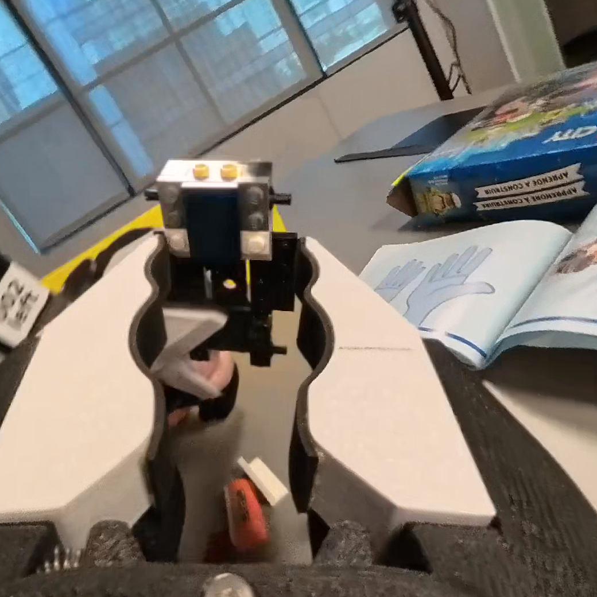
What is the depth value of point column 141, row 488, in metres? 0.069 m
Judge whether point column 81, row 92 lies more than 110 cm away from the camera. yes
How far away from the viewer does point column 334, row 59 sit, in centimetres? 322.8 cm
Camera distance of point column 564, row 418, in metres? 0.184 m
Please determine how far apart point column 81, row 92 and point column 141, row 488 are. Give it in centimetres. 320.0 cm
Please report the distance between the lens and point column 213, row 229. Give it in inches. 5.3 in
